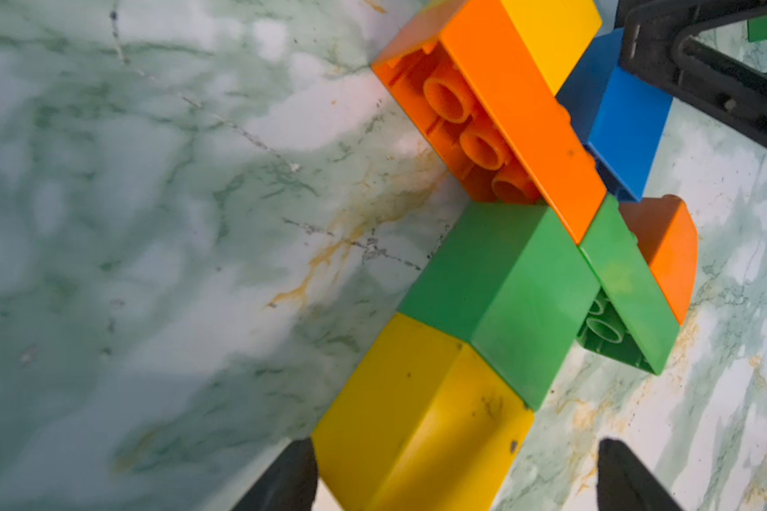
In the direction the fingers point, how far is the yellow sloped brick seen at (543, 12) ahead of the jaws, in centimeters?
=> 5.8 centimeters
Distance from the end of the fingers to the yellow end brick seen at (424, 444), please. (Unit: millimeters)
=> 7 millimeters
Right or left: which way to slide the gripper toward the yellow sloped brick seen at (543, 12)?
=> Right
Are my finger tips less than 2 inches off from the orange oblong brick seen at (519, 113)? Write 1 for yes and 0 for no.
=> 0
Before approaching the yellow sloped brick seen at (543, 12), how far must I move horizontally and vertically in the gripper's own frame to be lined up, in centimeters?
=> Right by 2.4 centimeters, up by 8.0 centimeters
